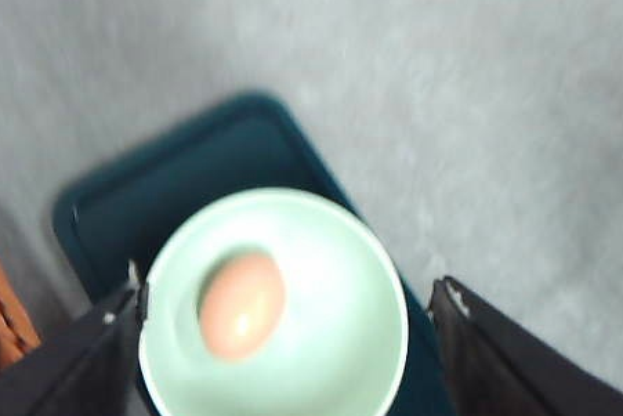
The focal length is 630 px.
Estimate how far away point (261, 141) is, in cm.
41.7
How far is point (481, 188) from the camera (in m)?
0.424
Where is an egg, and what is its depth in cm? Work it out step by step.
Pixel: (243, 300)
Edge pixels: (205, 342), (278, 269)
Span in pixels = √((278 − 205)² + (342 − 269)²) = 103 px
Actual span ≈ 5.7 cm
Depth = focal length × actual span / span in pixels = 630 × 5.7 / 103 = 34.9 cm
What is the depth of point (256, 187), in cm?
40.7
